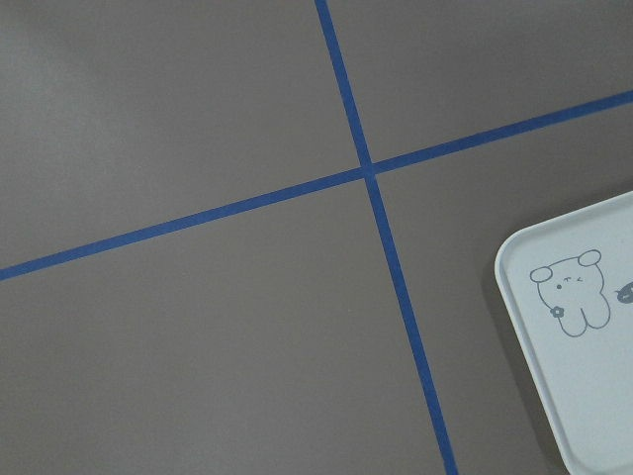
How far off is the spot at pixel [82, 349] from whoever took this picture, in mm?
414
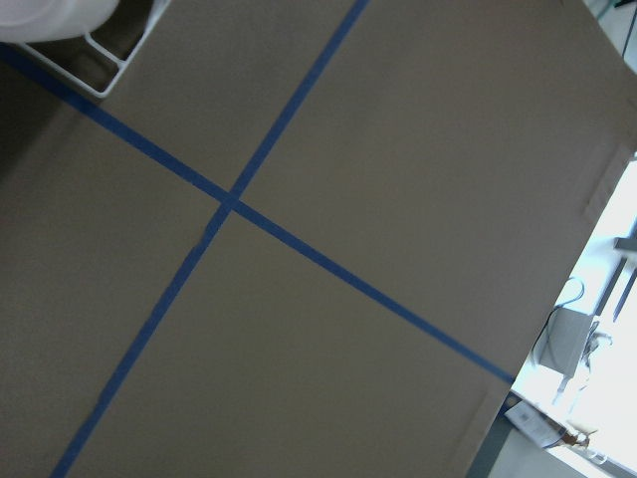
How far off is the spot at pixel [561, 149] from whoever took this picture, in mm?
516
